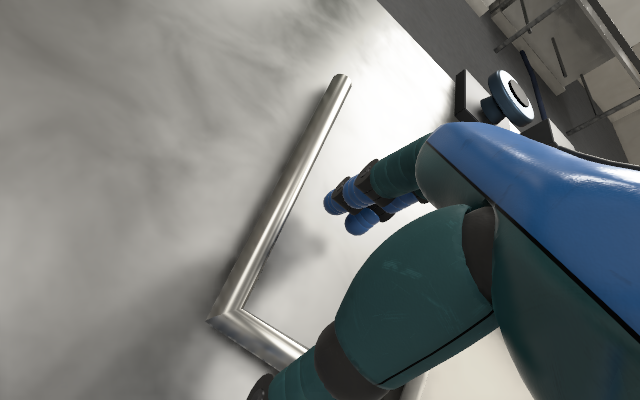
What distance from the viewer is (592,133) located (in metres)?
5.719

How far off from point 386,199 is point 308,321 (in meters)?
0.075

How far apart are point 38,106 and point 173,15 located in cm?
10.3

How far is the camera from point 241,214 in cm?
20.0

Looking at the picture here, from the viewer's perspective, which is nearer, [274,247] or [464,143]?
[464,143]

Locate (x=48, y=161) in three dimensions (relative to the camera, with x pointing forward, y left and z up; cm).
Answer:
(15.4, 10.6, 1.5)

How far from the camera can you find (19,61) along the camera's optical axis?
16.4 cm

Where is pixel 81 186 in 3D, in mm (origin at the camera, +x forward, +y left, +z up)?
(158, 95, 5)

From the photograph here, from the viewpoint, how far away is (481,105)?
0.457 meters

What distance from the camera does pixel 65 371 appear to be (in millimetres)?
130

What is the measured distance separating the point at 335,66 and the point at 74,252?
23.9cm

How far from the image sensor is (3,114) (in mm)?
151

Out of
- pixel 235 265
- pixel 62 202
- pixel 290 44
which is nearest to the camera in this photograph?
pixel 62 202

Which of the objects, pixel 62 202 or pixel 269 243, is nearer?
pixel 62 202

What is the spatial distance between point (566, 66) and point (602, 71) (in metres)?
2.623

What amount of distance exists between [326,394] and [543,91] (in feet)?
18.566

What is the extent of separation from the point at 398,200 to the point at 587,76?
849.1 cm

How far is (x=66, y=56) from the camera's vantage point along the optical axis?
178 millimetres

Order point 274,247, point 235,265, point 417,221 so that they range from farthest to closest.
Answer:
point 274,247, point 235,265, point 417,221

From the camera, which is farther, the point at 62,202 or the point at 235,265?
the point at 235,265

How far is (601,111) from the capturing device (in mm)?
7244

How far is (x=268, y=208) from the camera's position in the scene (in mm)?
198

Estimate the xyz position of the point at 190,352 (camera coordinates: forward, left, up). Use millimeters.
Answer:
(157, 51, -60)
